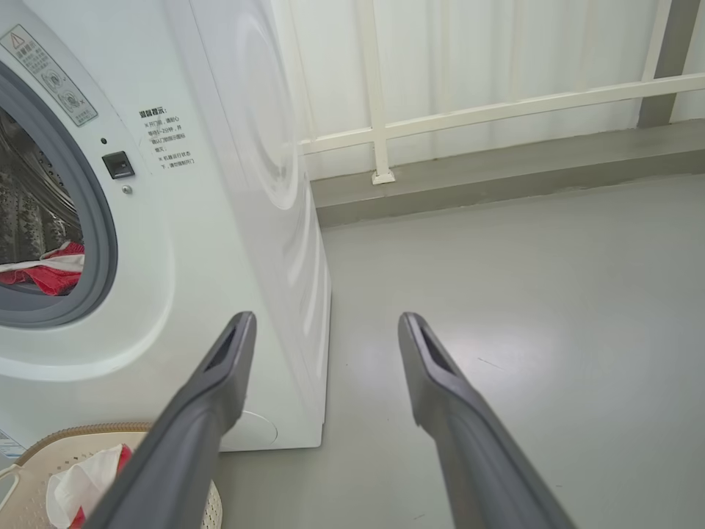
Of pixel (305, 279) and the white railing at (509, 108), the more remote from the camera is the white railing at (509, 108).
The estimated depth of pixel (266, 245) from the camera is thirty-seven centimetres.
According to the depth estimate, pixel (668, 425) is forty-nine centimetres from the camera.
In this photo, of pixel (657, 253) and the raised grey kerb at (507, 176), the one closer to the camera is pixel (657, 253).
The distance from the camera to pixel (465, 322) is seventy centimetres.
